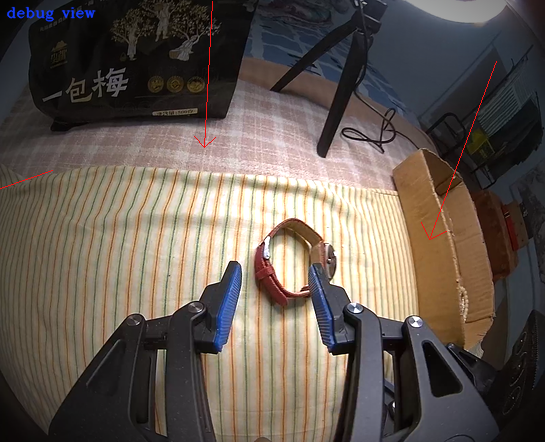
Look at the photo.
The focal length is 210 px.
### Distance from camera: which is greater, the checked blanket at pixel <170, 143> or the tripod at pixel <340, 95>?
the tripod

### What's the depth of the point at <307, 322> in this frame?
about 144 mm

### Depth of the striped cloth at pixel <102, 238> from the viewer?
about 116 mm

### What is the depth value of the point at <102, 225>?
about 118 mm

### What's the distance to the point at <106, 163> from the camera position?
about 139 mm

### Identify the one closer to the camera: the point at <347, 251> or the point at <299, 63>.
the point at <347, 251>

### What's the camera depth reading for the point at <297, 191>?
about 186 mm

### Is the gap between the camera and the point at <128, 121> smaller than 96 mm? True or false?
false

